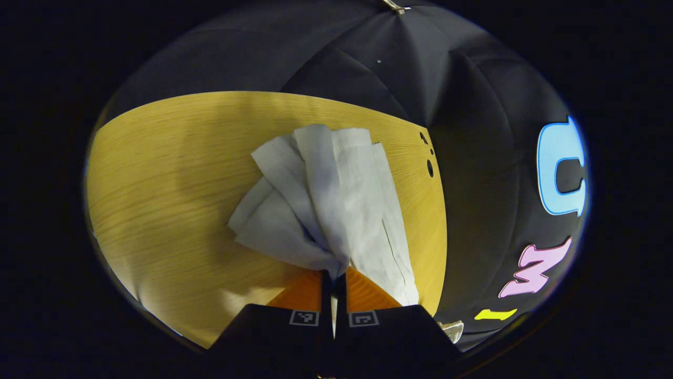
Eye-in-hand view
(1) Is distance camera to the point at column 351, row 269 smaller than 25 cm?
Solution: yes
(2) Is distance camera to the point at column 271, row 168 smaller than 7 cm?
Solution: no
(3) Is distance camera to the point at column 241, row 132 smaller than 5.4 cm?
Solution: no
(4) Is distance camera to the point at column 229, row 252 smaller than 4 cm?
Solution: no
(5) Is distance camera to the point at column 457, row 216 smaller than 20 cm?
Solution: no
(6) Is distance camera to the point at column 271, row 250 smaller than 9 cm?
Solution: no
